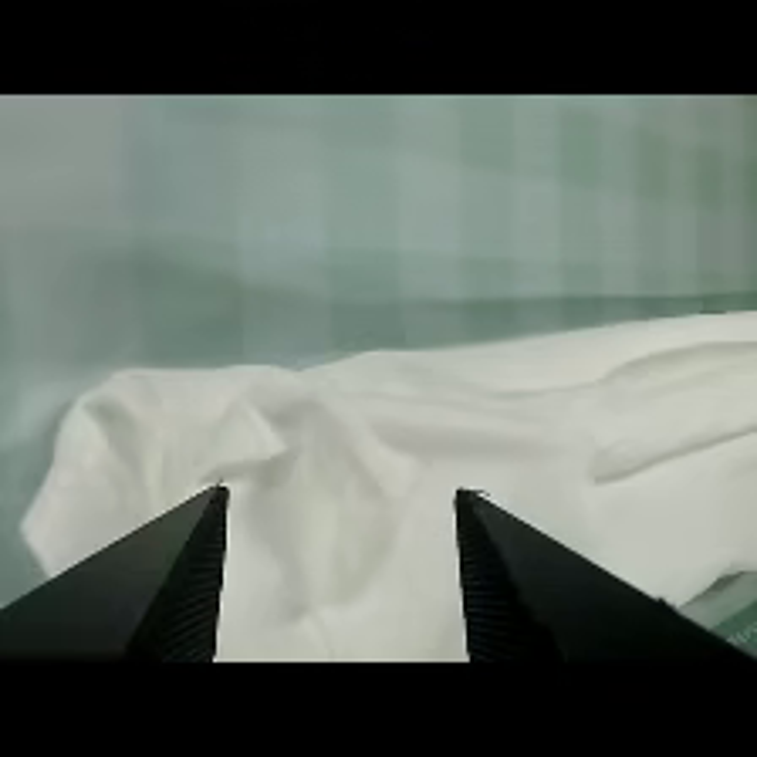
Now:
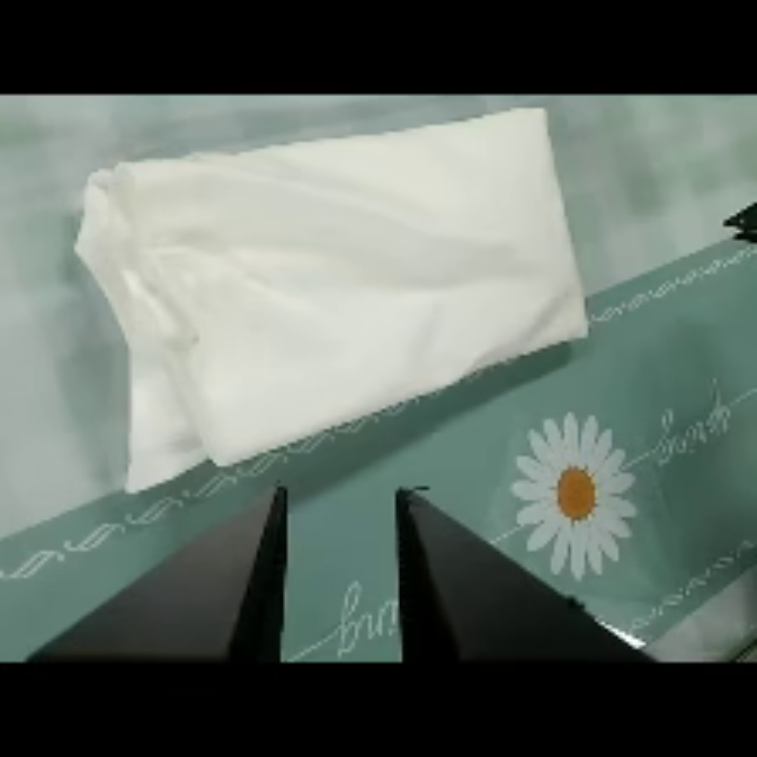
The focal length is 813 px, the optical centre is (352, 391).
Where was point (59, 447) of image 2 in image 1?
out of view
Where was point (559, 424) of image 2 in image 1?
out of view
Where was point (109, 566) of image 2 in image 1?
out of view
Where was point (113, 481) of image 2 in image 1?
out of view
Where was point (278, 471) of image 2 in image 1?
out of view
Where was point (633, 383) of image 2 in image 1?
out of view
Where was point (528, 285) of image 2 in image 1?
out of view
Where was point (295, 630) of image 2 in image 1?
out of view
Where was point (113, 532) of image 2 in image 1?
out of view
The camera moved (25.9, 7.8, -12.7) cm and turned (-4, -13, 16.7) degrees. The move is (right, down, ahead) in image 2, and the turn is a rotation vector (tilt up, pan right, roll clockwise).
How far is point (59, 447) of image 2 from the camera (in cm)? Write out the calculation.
In image 1: out of view, so can't triangulate
Depth by eye ≈ 42.8 cm
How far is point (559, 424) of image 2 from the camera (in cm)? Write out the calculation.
In image 1: out of view, so can't triangulate
Depth by eye ≈ 59.4 cm
